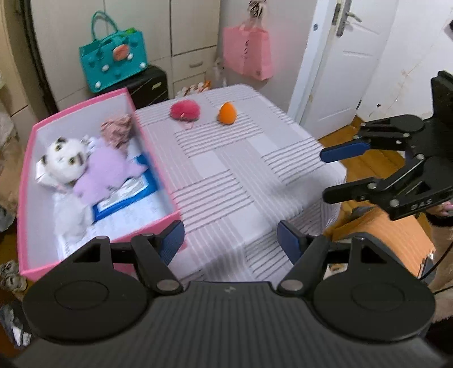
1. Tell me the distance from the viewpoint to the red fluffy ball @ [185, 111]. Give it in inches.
17.0 inches
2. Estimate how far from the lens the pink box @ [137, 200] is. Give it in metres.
0.313 metres
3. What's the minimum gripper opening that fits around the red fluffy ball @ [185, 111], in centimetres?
6.8 centimetres
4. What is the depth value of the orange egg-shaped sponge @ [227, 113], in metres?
0.437 metres
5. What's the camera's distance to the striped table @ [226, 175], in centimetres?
36.9 centimetres
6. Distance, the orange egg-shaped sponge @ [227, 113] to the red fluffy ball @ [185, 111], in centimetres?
8.9 centimetres
